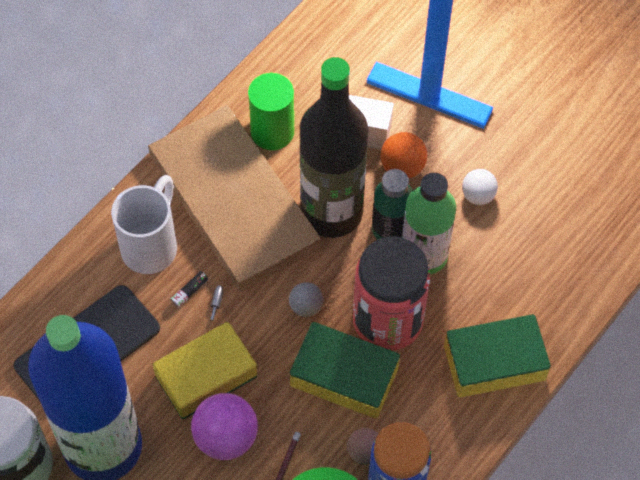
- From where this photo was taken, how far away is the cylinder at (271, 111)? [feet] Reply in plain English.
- The z-distance from the camera to the cylinder at (271, 111) is 5.9ft.
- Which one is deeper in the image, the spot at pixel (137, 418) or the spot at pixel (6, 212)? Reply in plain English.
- Checking the spot at pixel (6, 212) against the spot at pixel (137, 418), the farther from the camera turns out to be the spot at pixel (6, 212).
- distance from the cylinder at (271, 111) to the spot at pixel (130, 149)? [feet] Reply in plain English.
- Taking depth into account, the cylinder at (271, 111) and the spot at pixel (130, 149) are 3.0ft apart.
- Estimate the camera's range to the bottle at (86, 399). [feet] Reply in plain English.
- Measured from the camera, the bottle at (86, 399) is 4.8ft away.
